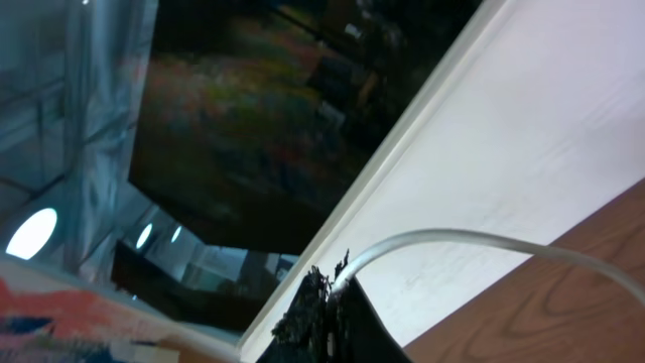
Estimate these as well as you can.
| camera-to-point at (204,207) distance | 126 centimetres |
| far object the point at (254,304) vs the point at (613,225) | The point at (254,304) |
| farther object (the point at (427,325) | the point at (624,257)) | The point at (427,325) |
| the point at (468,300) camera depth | 74 centimetres |
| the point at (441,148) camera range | 54 centimetres |
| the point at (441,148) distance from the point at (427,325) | 50 centimetres |
